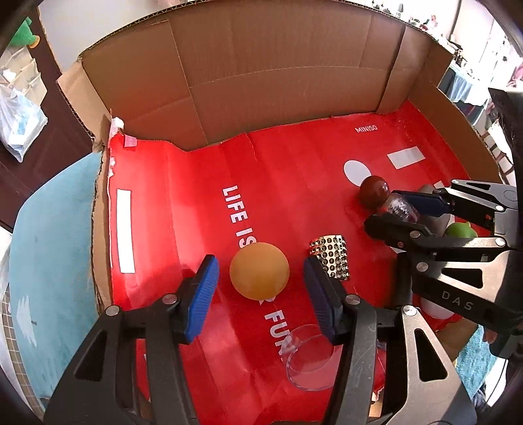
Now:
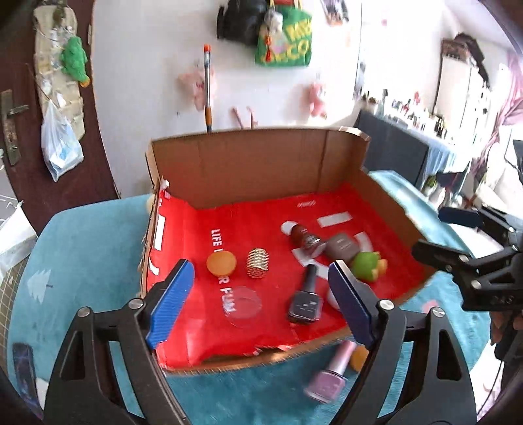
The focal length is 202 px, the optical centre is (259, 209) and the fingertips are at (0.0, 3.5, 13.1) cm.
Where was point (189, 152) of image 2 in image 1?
[156, 48]
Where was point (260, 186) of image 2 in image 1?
[297, 97]
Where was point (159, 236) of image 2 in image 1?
[125, 240]
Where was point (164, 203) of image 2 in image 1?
[122, 164]
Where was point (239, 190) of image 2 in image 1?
[261, 106]
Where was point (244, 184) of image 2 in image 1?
[272, 93]
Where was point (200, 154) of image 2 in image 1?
[180, 44]
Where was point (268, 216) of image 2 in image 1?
[316, 151]
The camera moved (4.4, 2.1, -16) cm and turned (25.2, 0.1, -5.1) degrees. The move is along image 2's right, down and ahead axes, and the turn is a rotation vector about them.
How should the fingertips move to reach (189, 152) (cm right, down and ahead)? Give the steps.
In image 1: (156, 48)
Lens distortion: too large to triangulate
Depth ≈ 29.1 cm
Right of the camera ≈ -10.8 cm
Down from the camera ≈ -8.9 cm
From the fingertips = (right, down, depth) - fingertips = (-10.8, -8.9, 29.1) - (0.0, 3.5, 13.1) = (-10.8, -12.4, 16.0) cm
Between the fingers? no
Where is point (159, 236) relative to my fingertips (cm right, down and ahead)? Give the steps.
In image 1: (125, 240)
Lens distortion: large, but it mostly cancels out here
Corrected for the turn = (125, 240) rotated by (-25.2, -0.1, 5.1) degrees = (94, 329)
Shift in y = 329 - 236 = 93 px
Pixels from centre = 329 - 209 = 120 px
Depth = (focal length * move down - pixels from centre * move ahead) / shift = (202 * 2.1 - 120 * (-16)) / 93 = (424.2 - (-1920)) / 93 = 2344.2 / 93 = 25.2 cm
Right of the camera ≈ -13.7 cm
Down from the camera ≈ 3.7 cm
From the fingertips = (right, down, depth) - fingertips = (-13.7, 3.7, 25.2) - (0.0, 3.5, 13.1) = (-13.7, 0.2, 12.1) cm
Between the fingers? no
